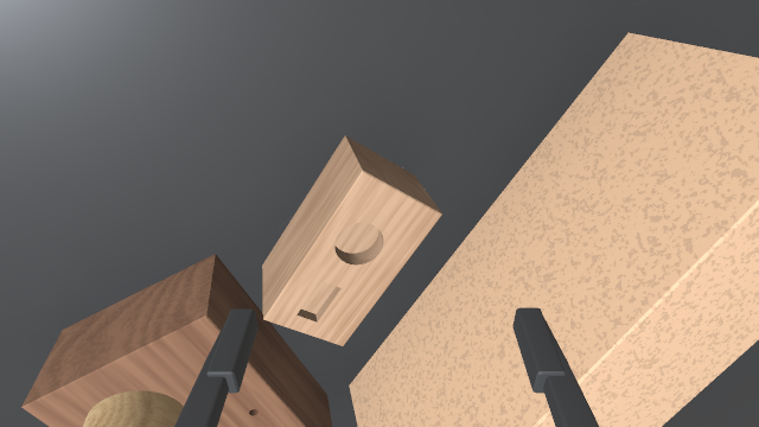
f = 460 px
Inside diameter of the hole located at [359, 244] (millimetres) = 20
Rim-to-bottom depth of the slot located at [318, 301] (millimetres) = 5
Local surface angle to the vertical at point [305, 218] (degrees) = 0
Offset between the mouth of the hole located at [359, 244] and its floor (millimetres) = 9
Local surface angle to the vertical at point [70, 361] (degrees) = 0
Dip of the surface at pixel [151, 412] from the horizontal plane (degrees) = 90
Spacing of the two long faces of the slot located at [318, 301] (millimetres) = 10
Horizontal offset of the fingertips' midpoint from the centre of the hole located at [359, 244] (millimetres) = 5
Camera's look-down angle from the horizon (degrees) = 59
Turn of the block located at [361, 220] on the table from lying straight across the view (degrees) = 56
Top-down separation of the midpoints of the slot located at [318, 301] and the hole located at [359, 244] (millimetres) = 32
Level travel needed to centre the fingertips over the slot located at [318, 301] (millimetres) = 36
